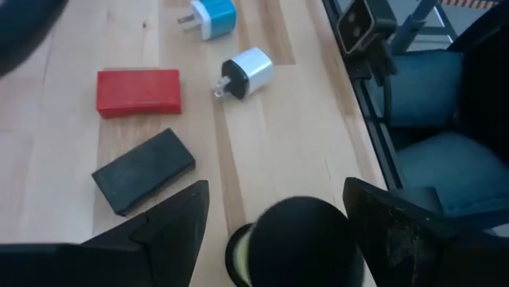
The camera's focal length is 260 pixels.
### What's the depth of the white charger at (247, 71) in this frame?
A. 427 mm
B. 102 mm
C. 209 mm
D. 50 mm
C

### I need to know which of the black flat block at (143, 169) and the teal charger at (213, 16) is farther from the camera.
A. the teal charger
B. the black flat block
A

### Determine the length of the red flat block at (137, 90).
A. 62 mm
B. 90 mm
A

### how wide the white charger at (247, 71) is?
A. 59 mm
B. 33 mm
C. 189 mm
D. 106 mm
B

